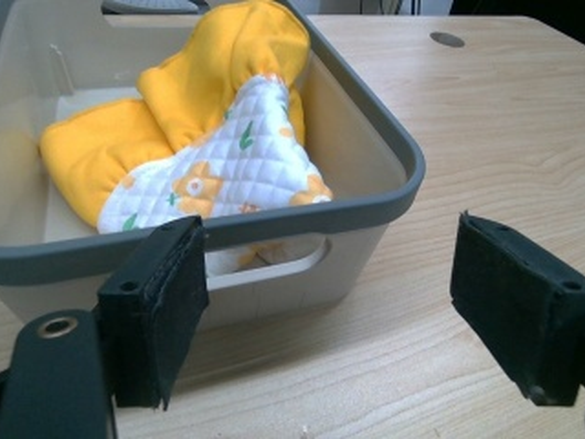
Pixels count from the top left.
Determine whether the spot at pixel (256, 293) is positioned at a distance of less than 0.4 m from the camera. Yes.
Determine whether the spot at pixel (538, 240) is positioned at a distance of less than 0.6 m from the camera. Yes.
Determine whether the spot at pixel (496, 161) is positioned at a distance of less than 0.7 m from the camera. Yes.
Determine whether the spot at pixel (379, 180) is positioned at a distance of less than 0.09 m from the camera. No.
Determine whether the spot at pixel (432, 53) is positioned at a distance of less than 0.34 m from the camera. No.
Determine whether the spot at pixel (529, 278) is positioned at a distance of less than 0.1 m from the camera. Yes.
